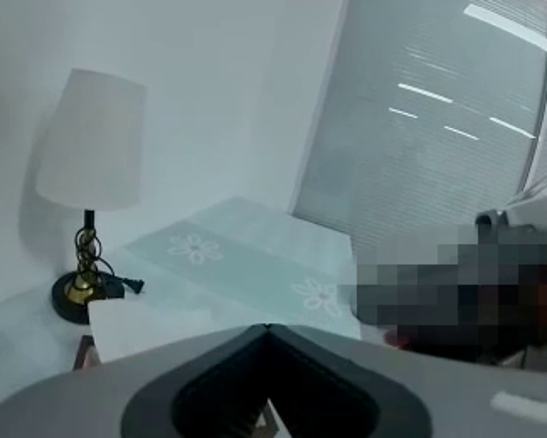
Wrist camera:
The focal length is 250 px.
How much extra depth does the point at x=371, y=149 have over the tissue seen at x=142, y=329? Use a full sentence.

Along the viewing axis, the point at x=371, y=149 lies beyond the tissue seen at x=142, y=329 by 34.3 in.

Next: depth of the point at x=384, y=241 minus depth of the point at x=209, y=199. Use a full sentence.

The point at x=384, y=241 is more remote from the camera than the point at x=209, y=199 by 7.1 in.

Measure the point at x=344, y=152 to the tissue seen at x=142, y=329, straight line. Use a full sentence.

Between the point at x=344, y=152 and the tissue seen at x=142, y=329, the distance is 43.8 in.

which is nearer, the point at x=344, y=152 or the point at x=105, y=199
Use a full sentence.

The nearer to the camera, of the point at x=344, y=152 and the point at x=105, y=199, is the point at x=105, y=199.

